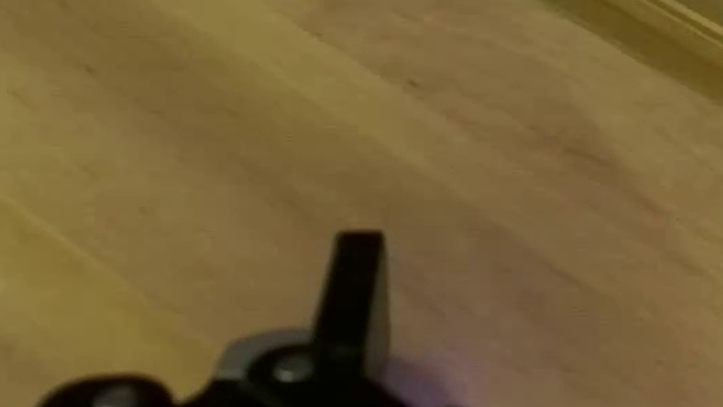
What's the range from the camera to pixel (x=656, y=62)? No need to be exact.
1016 millimeters.
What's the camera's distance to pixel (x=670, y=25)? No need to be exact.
1096 millimeters.
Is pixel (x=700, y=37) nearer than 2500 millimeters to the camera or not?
Yes.
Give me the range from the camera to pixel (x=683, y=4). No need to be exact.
1157 millimeters.
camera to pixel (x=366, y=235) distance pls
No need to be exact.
154 millimeters.
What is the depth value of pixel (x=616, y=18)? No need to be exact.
1067 millimeters.
